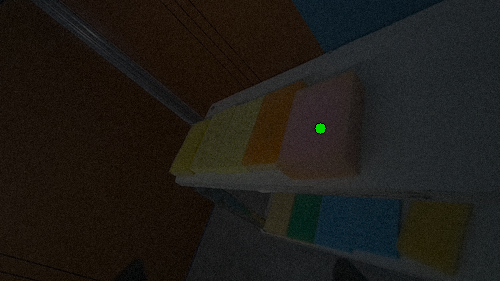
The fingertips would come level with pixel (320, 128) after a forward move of 13.3 cm.
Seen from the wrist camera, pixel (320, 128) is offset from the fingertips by 8.0 cm to the right.
